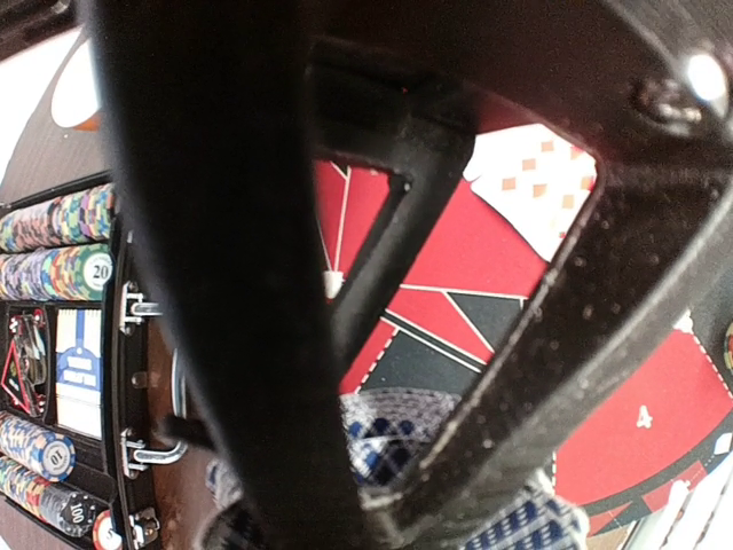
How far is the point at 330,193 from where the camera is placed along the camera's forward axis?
0.222m

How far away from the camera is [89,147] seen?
0.277 meters

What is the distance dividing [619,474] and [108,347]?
0.313 meters

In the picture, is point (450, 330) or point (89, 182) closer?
point (450, 330)

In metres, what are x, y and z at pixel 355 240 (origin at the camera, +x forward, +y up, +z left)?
(0.215, 0.026, 0.012)

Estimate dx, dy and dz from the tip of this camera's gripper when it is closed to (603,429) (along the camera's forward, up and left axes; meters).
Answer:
(0.083, -0.026, -0.123)

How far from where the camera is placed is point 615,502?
167 millimetres

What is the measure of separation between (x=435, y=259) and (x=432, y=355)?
5.1 cm

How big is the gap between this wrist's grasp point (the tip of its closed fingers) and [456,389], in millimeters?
108

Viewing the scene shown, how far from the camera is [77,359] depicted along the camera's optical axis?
21.5cm

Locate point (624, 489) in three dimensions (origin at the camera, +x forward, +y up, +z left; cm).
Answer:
(16.7, -11.6, -14.1)

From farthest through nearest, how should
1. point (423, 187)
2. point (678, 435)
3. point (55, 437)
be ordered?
point (55, 437) → point (678, 435) → point (423, 187)

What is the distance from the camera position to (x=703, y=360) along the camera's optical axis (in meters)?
0.168

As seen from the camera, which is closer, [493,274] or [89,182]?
[493,274]

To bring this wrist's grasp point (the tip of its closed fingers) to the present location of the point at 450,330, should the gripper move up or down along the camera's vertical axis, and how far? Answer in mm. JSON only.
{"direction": "up", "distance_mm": 29}

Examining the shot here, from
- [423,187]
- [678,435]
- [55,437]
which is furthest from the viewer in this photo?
[55,437]

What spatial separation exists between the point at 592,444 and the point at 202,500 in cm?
24.3

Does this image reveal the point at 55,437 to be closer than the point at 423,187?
No

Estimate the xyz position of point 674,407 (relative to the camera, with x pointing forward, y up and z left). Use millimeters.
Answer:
(169, -70, -170)

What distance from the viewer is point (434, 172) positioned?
0.293 feet

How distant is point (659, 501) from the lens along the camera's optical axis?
0.161 meters

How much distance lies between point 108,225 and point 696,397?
382 mm

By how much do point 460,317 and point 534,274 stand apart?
0.152ft

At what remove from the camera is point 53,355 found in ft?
0.750

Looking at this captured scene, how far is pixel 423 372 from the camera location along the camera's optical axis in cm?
19.8

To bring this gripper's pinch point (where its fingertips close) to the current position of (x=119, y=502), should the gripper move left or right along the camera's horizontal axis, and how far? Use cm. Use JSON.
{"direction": "left", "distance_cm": 17.0}
